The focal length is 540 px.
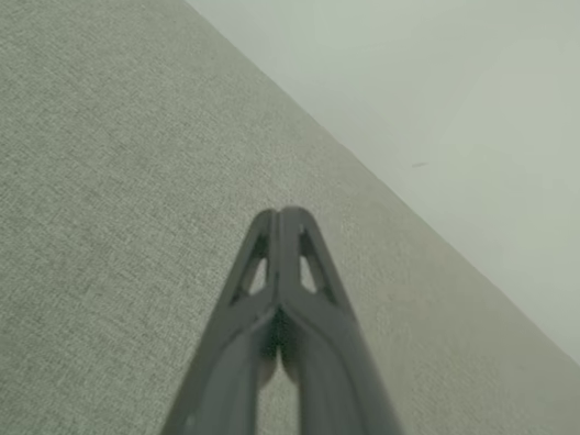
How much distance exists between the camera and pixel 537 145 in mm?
680

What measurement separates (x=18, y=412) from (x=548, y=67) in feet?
2.15

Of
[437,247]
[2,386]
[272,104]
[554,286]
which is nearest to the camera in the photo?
[2,386]

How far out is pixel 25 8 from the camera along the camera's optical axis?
0.921ft

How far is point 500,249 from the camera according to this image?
761mm

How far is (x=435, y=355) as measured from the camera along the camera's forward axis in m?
0.36

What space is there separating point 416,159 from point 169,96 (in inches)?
17.57

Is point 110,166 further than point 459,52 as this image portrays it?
No

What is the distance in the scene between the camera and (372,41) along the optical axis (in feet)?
2.07

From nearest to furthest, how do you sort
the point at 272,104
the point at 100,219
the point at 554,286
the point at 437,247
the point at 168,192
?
the point at 100,219
the point at 168,192
the point at 272,104
the point at 437,247
the point at 554,286

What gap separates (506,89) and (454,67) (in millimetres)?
71

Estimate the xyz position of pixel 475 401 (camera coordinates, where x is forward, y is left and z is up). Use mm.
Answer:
(362, -125, -124)

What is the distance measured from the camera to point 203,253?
0.856 ft

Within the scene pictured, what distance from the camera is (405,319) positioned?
14.26 inches

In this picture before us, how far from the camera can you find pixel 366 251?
0.38 meters

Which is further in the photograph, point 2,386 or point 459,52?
point 459,52

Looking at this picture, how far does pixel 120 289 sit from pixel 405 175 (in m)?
0.55

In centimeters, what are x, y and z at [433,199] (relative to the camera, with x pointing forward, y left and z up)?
(72.9, -19.5, 2.5)

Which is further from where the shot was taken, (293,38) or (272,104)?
(293,38)

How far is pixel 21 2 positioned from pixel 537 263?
0.72 m

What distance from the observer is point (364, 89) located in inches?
25.99

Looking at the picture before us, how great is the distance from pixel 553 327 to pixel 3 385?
2.717 feet

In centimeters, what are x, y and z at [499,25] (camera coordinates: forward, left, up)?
(61.3, -24.1, 22.1)
